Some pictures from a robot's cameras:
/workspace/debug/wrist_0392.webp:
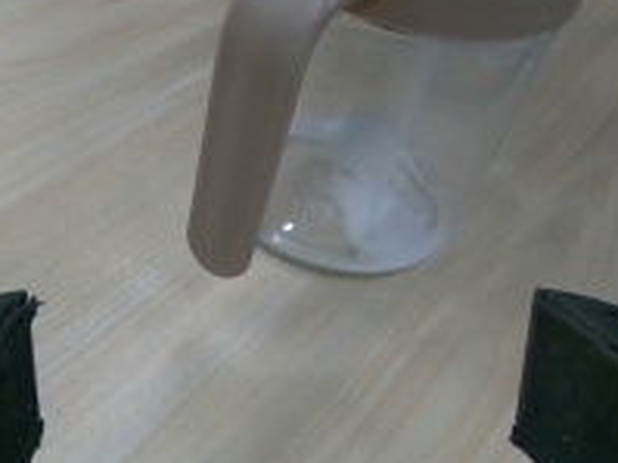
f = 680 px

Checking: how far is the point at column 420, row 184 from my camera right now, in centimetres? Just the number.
17.7
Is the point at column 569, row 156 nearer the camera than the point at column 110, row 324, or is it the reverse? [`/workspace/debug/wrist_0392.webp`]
point at column 110, row 324
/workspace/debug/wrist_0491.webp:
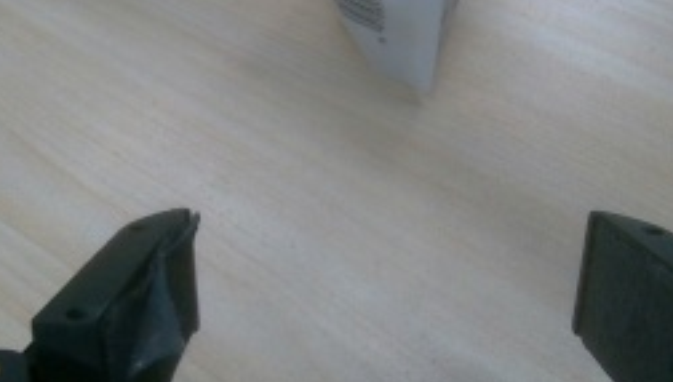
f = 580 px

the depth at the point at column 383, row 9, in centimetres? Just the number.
16.0
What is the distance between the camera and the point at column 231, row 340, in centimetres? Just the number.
13.7
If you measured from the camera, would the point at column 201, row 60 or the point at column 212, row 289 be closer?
point at column 212, row 289
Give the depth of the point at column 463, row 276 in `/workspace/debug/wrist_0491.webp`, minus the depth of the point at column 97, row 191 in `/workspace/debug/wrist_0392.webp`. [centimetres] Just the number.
-5.5
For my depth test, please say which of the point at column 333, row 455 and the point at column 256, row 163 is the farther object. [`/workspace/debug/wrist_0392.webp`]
point at column 333, row 455
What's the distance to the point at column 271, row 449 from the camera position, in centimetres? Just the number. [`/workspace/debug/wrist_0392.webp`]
15.3
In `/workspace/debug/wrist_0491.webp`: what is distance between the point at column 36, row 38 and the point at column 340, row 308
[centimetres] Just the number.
14.1
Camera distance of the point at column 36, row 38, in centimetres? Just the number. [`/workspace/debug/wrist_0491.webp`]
19.5
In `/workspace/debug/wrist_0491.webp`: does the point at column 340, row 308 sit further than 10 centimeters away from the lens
Yes
